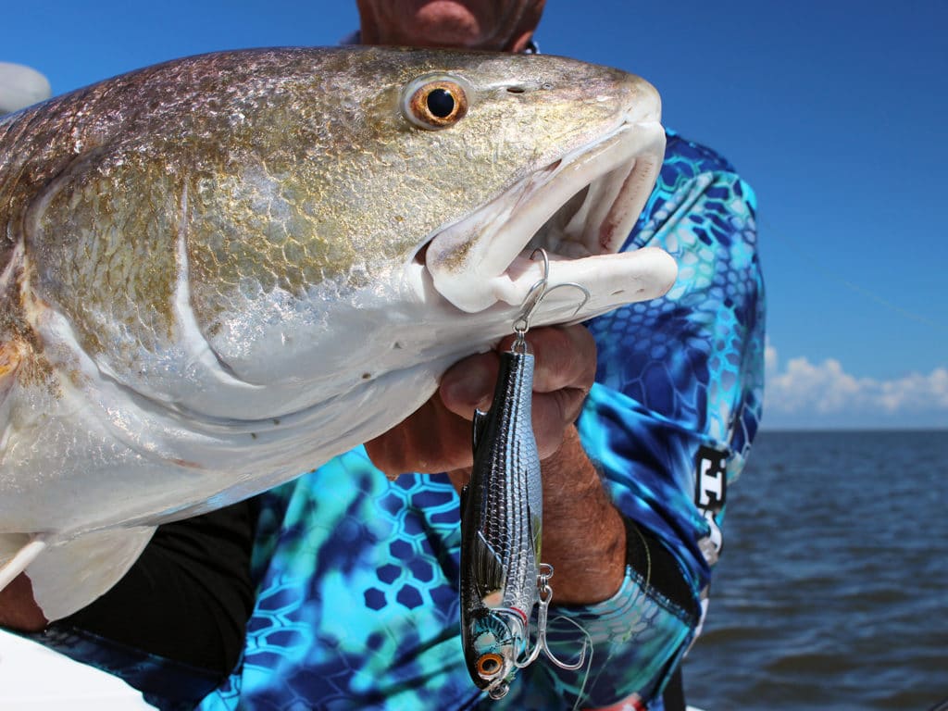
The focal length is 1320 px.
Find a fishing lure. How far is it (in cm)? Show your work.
Location: (506, 527)
Edges: (495, 698), (541, 250)
Apparent size = sqrt((541 - 495)^2 + (698 - 250)^2) = 450 px
Real size: about 15.5 cm
Distance from the camera = focal length * real size / apparent size = 1320 * 15.5 / 450 = 45.5 cm
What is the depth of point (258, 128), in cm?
49.1
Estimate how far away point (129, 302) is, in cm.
48.2
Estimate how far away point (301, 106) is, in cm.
49.3
